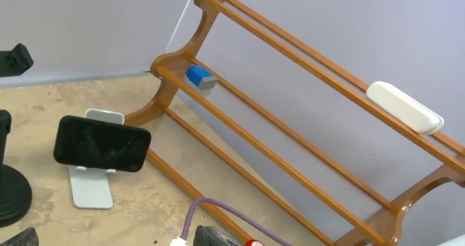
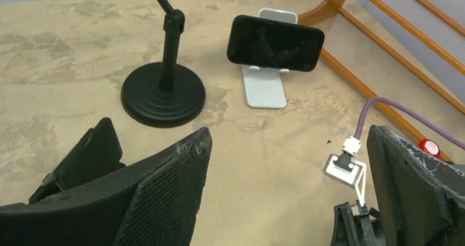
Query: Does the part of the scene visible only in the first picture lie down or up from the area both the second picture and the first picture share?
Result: up
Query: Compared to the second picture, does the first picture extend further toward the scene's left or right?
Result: right
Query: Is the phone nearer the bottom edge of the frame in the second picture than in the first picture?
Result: no
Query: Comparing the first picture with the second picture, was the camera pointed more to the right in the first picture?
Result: yes
